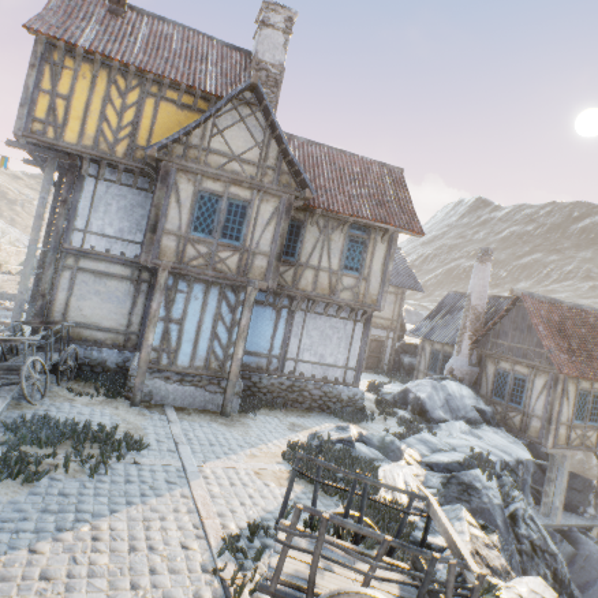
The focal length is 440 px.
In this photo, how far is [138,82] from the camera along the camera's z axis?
13.4m

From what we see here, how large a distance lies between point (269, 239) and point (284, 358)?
15.0 ft

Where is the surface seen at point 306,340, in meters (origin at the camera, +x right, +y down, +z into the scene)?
(0.24, 1.45, 15.99)

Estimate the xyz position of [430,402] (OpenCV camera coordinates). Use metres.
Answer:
(5.12, 3.96, 17.66)

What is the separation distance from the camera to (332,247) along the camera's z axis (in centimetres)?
1541

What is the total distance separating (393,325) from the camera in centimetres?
2922

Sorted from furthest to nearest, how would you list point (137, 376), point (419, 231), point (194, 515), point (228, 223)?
point (419, 231), point (228, 223), point (137, 376), point (194, 515)

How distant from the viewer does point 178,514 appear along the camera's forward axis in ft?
24.3

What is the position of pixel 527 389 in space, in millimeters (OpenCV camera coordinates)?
(9549, 3721, 19024)

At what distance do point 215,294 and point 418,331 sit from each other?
1639 centimetres

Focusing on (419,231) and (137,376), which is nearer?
(137,376)

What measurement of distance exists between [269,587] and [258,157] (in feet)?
37.1

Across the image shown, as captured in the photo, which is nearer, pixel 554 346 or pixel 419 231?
pixel 419 231

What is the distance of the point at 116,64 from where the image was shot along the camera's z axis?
12.8m

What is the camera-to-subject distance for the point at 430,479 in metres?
10.9

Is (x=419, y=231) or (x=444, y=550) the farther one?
(x=419, y=231)

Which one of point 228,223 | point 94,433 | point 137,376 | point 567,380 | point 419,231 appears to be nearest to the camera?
point 94,433

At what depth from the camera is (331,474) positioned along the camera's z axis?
32.8ft

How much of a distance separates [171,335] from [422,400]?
33.7 feet

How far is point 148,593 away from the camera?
5.54 metres

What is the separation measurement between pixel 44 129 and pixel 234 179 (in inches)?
230

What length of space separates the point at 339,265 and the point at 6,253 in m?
46.6

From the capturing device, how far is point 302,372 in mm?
15986
